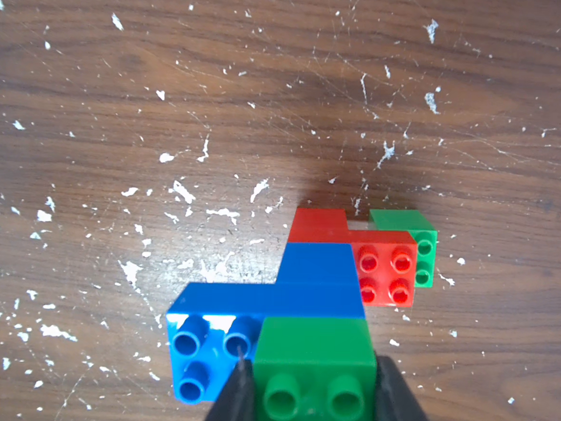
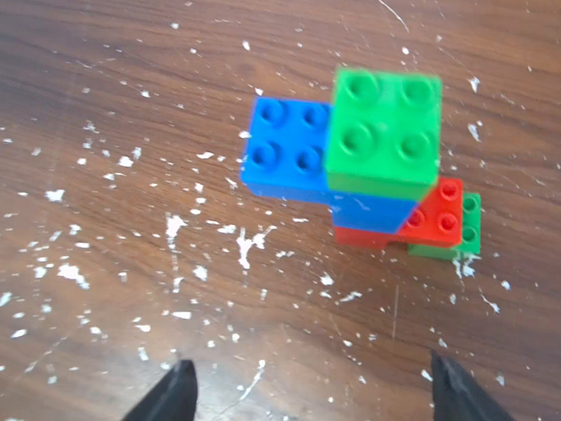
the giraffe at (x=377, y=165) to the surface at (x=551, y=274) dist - 18.2 cm
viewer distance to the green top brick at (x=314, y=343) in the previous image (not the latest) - 9.0 cm
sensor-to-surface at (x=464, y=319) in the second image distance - 19.8 cm
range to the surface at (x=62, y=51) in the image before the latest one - 20.6 cm
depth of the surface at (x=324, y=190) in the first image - 20.8 cm
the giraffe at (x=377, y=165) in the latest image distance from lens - 9.2 cm
